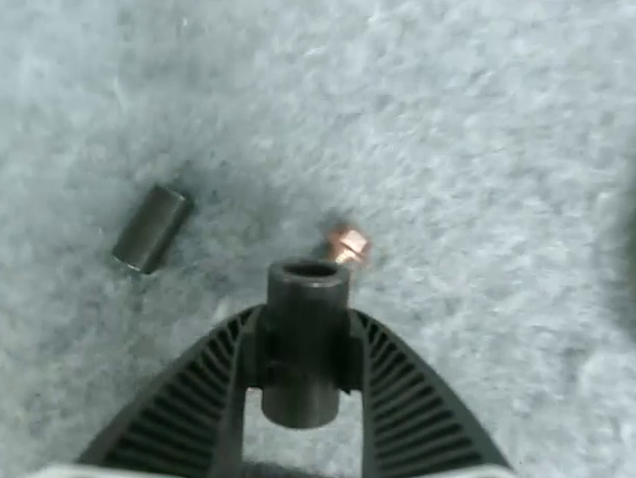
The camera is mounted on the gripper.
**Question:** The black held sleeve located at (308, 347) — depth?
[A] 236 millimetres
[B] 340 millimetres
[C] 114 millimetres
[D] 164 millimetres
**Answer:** [C] 114 millimetres

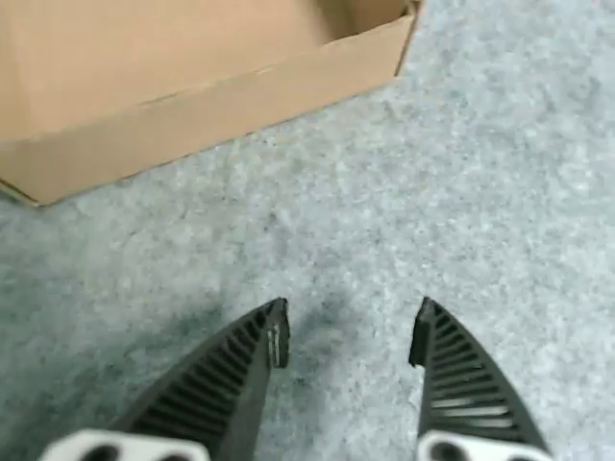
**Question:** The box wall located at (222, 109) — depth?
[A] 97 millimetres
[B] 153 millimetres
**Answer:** [B] 153 millimetres

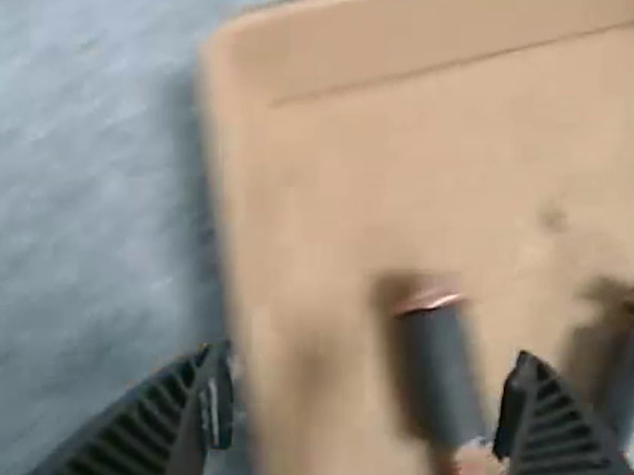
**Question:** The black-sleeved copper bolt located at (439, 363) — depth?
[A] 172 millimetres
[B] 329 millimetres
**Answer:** [A] 172 millimetres

